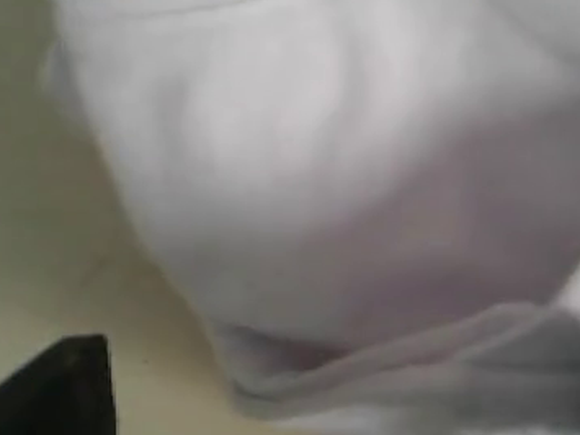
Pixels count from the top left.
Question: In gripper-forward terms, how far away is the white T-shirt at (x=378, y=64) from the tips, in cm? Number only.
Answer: 8.8

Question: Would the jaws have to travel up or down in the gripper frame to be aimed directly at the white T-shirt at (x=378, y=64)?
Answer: up

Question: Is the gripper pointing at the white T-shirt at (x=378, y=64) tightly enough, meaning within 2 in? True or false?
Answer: true

